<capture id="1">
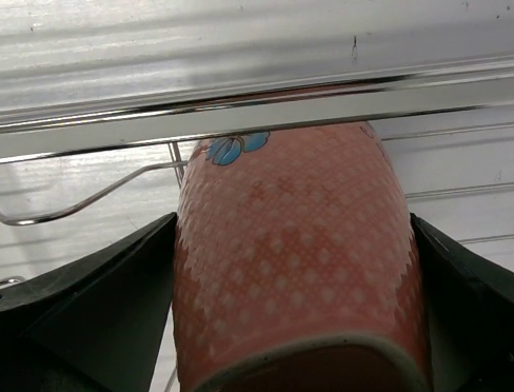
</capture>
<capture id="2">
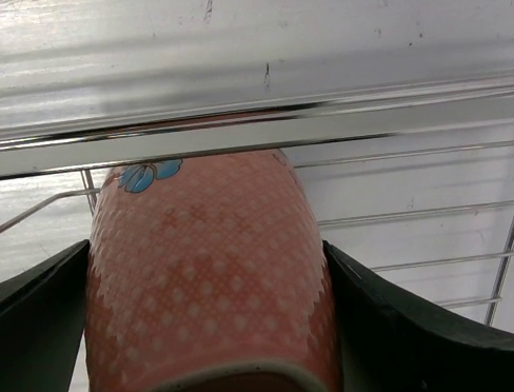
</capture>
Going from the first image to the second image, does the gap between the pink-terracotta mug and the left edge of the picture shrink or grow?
shrink
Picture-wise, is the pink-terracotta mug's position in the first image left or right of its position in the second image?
right
